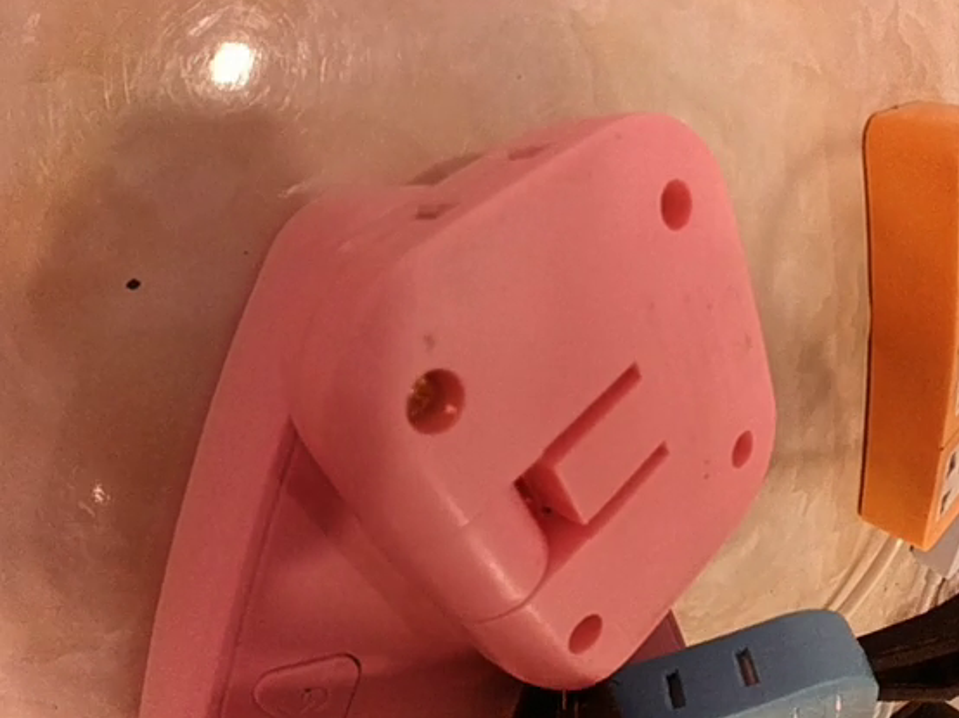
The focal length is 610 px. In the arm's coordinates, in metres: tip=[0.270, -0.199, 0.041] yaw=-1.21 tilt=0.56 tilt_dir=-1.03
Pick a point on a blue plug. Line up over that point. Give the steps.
Blue plug: at (771, 701)
Where the gripper would land: (468, 559)
Offset right in the picture ≈ 0.023 m
Offset up in the picture ≈ 0.000 m
Picture right, in the arm's axes = (cos(yaw), sin(yaw)) = (cos(-1.21), sin(-1.21)) = (0.353, -0.936)
Picture up, in the arm's axes = (-sin(yaw), cos(yaw)) = (0.936, 0.353)
Move = offset right × picture right + offset up × picture up = 0.023 × (0.353, -0.936) + 0.000 × (0.936, 0.353) = (0.008, -0.022) m
Target = tip + move = (0.270, -0.199) + (0.008, -0.022) = (0.278, -0.221) m
Distance to move = √(0.008² + (-0.022)²) = 0.023 m
Lined up already (within 0.02 m)? 0.023 ≥ 0.02, so no
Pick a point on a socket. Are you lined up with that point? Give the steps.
Socket: at (937, 156)
Where the gripper would land: (468, 559)
Offset right in the picture ≈ 0.125 m
Offset up in the picture ≈ 0.084 m
Picture right, in the arm's axes = (cos(yaw), sin(yaw)) = (cos(-1.21), sin(-1.21)) = (0.353, -0.936)
Picture up, in the arm's axes = (-sin(yaw), cos(yaw)) = (0.936, 0.353)
Move = offset right × picture right + offset up × picture up = 0.125 × (0.353, -0.936) + 0.084 × (0.936, 0.353) = (0.123, -0.087) m
Target = tip + move = (0.270, -0.199) + (0.123, -0.087) = (0.393, -0.286) m
Distance to move = √(0.123² + (-0.087)²) = 0.151 m
Lined up (within 0.02 m)? 0.151 ≥ 0.02, so no
